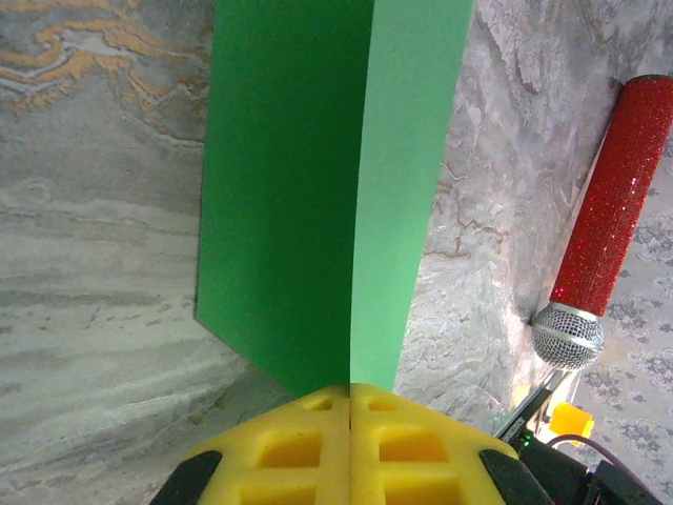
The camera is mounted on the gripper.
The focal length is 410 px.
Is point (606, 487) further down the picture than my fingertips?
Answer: Yes.
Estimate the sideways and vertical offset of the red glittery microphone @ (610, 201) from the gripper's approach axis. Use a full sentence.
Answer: Aligning the claw with the red glittery microphone @ (610, 201) in the gripper's frame takes 19.7 cm right and 2.5 cm down.
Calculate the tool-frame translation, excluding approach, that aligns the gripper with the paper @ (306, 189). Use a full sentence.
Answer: Aligning the claw with the paper @ (306, 189) in the gripper's own frame takes 0.8 cm left and 4.8 cm up.
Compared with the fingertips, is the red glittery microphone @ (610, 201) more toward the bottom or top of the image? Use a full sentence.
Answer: The red glittery microphone @ (610, 201) is closer to the top edge than the fingertips.
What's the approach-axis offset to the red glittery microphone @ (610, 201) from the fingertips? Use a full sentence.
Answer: The forward offset of the red glittery microphone @ (610, 201) from the gripper's fingertips along the tool axis is 22.6 cm.
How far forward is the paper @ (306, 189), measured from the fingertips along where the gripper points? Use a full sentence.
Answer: Along where the gripper points, the separation between its tips and the paper @ (306, 189) is 0.9 cm.
